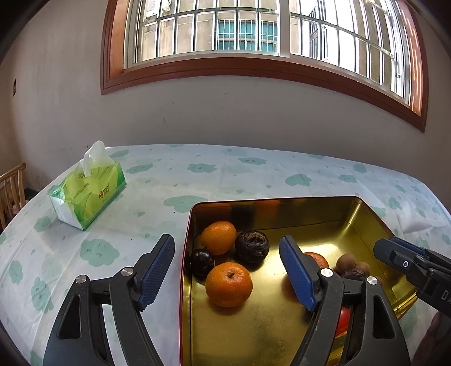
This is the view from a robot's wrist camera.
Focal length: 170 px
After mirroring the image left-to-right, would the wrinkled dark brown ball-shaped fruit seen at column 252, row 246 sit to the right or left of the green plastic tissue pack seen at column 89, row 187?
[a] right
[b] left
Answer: [b] left
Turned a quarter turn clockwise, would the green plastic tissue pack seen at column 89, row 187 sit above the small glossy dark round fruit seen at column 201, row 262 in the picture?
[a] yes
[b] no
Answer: [a] yes
